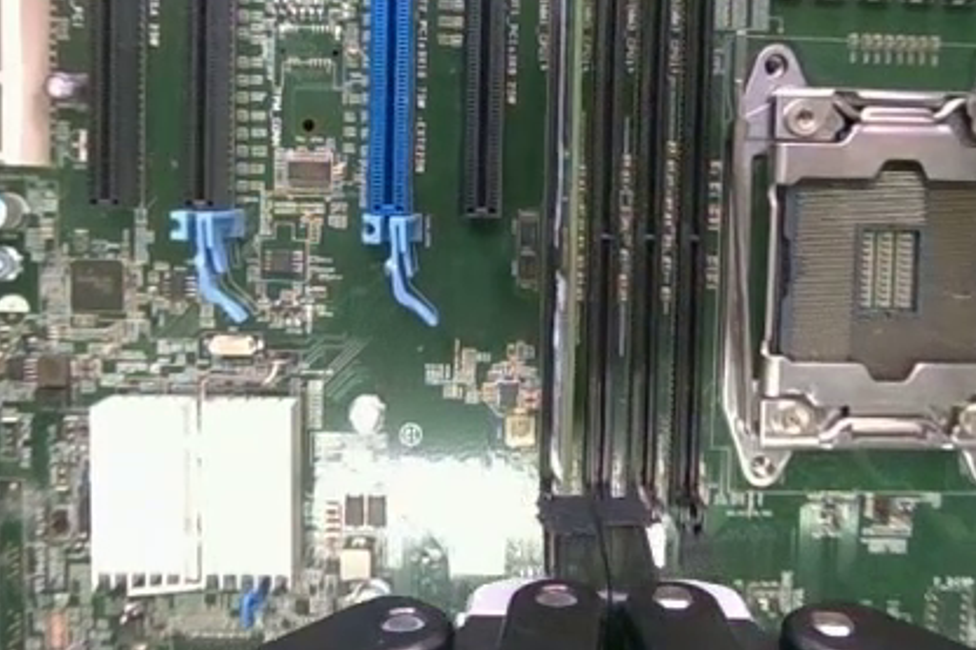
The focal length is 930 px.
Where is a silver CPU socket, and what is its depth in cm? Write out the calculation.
Position in the image: (890, 273)
Opposite edges: (893, 92), (893, 447)
Span in the image = 447 − 92 = 355 px
Real span ≈ 8.3 cm
Distance from the camera = focal length × real span / span in the image = 930 × 8.3 / 355 = 21.7 cm
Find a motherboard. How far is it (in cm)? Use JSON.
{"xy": [477, 97], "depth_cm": 21.0}
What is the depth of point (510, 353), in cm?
21.5
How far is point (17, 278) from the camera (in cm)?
20.8
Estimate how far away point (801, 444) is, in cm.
21.5
